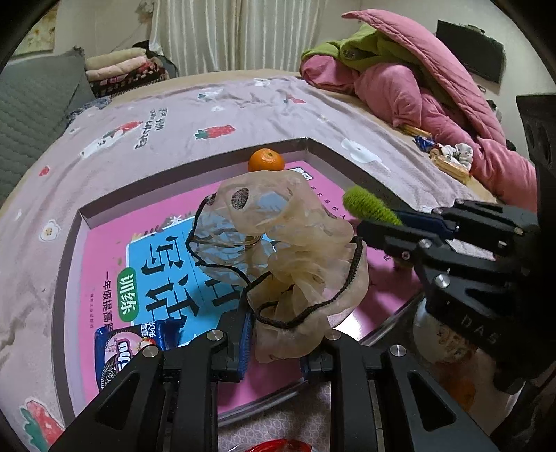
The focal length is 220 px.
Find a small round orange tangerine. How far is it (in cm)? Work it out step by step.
Pixel: (266, 160)
Opposite edges: (248, 160), (283, 158)
Size in the image = √((283 - 248)² + (160 - 158)²) = 35 px
True size ≈ 3.7 cm
Distance = focal length · true size / size in the image = 220 · 3.7 / 35 = 23.3 cm
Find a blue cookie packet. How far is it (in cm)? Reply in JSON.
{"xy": [136, 344], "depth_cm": 8.8}
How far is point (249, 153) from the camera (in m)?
0.237
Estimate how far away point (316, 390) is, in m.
0.101
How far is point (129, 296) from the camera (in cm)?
13.5
